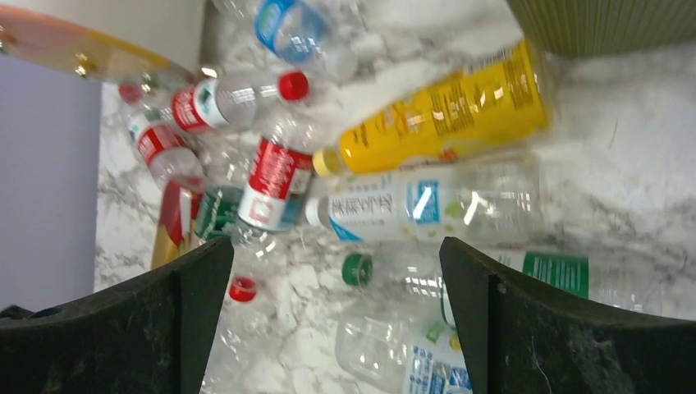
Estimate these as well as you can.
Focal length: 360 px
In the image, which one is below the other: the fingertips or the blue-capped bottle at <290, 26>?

The fingertips appear below the blue-capped bottle at <290, 26> in the image.

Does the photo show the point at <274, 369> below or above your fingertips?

In the photo, the point at <274, 369> is below the fingertips.

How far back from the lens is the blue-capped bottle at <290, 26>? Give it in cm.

It's 35.9 centimeters away.

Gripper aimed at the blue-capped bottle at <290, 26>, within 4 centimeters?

No.

